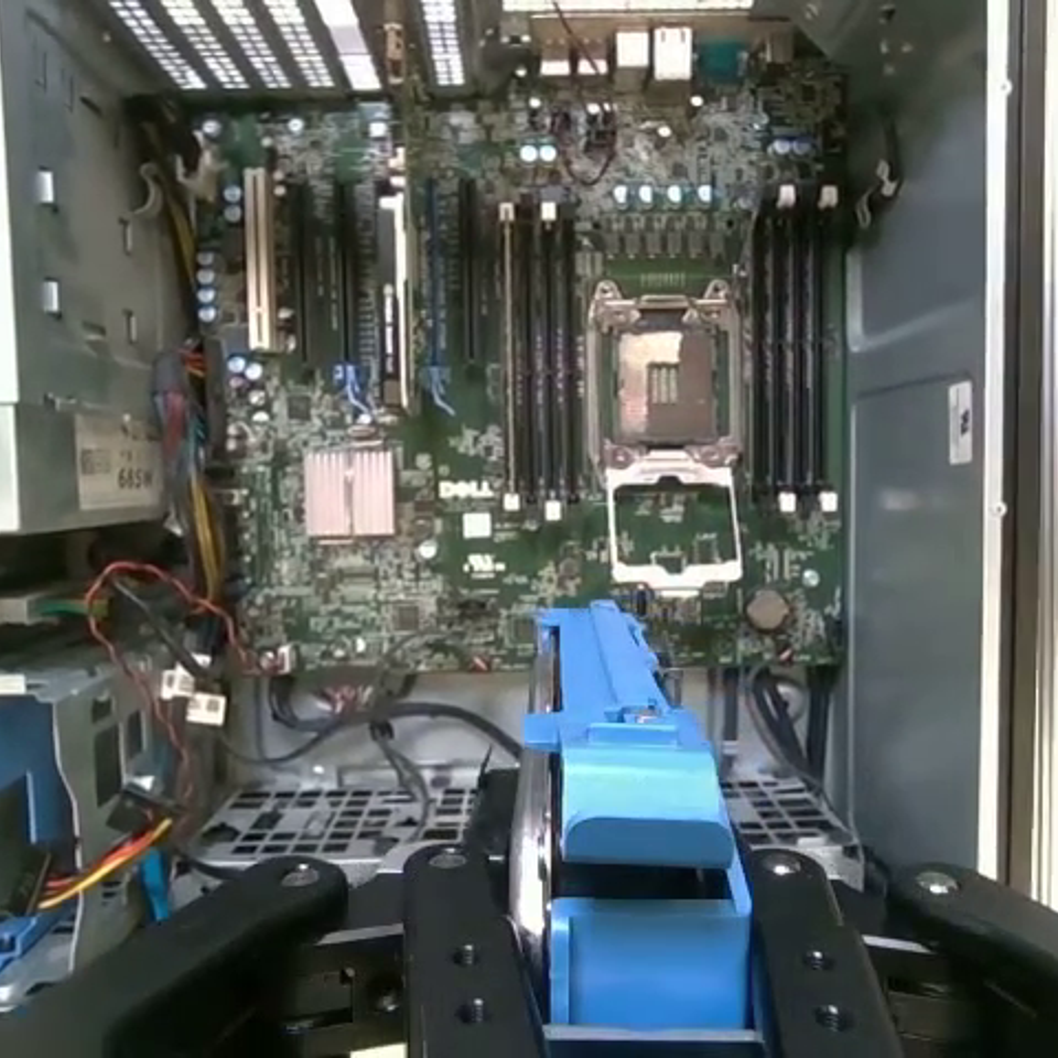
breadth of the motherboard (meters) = 0.32
